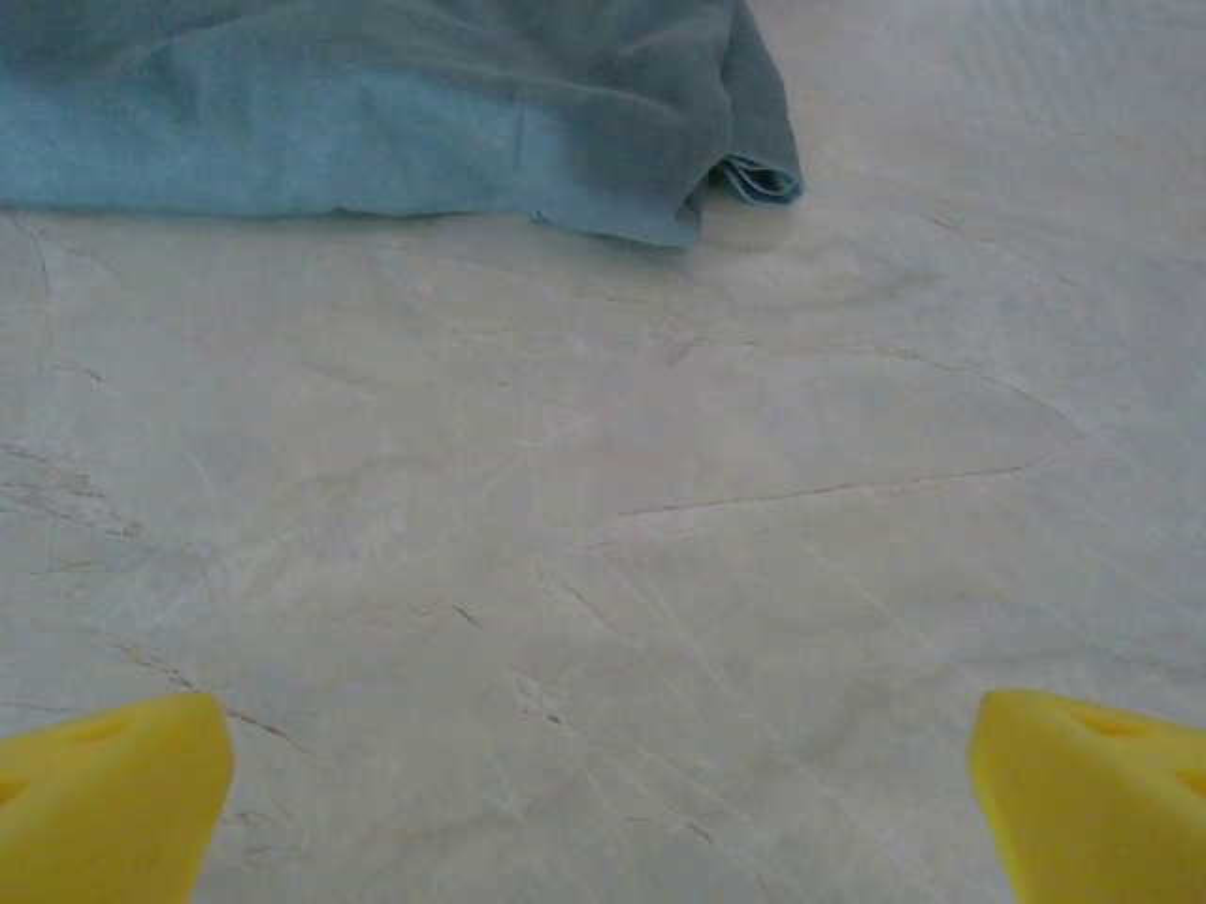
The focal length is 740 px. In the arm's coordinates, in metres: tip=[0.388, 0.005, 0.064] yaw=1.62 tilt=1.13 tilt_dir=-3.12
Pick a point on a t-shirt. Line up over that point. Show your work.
T-shirt: pixel (377, 95)
Where the gripper would land: (584, 819)
Error right in the picture ≈ -0.057 m
Error up in the picture ≈ 0.166 m
Picture right, in the arm's axes = (cos(yaw), sin(yaw)) = (cos(1.62), sin(1.62)) = (-0.049, 0.999)
Picture up, in the arm's axes = (-sin(yaw), cos(yaw)) = (-0.999, -0.049)
Move = error right * picture right + error up * picture up = -0.057 * (-0.049, 0.999) + 0.166 * (-0.999, -0.049) = (-0.163, -0.065) m
Goal = tip + move = (0.388, 0.005) + (-0.163, -0.065) = (0.225, -0.060) m
Distance to move = sqrt((-0.163)^2 + (-0.065)^2) = 0.175 m
Lined up already (within 0.02 m)? 0.175 >= 0.02, so no
